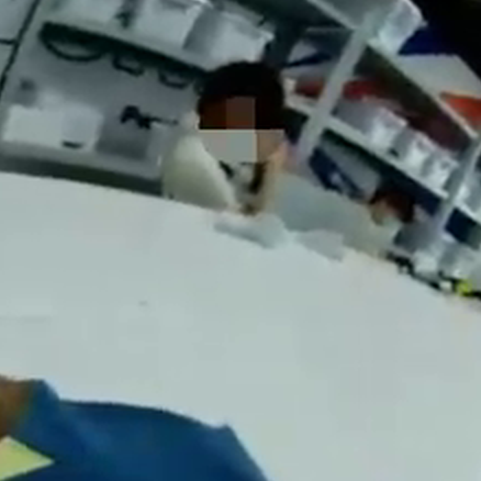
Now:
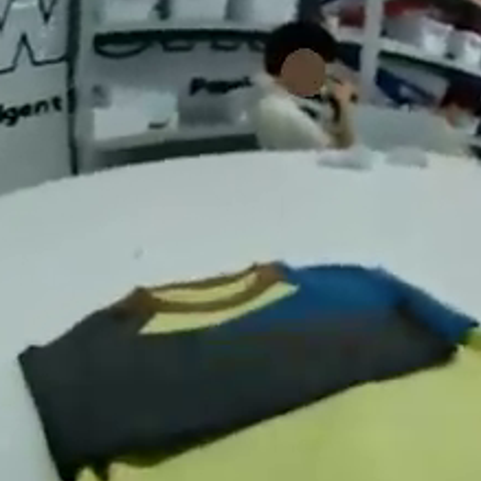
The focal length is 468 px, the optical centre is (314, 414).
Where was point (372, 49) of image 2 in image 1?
[317, 125]
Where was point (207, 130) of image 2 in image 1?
[119, 165]
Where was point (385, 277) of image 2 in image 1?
[230, 460]
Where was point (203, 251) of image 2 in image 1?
out of view
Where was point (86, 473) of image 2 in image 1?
out of view
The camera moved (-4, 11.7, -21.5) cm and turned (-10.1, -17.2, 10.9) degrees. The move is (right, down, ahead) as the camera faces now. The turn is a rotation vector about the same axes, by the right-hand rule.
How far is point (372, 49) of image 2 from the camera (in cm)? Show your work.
Same point in image 1: (317, 125)
Lens distortion: too large to triangulate
Estimated depth ≈ 193.6 cm
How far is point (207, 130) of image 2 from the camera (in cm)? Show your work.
Same point in image 1: (119, 165)
Lens distortion: too large to triangulate
Estimated depth ≈ 182.7 cm
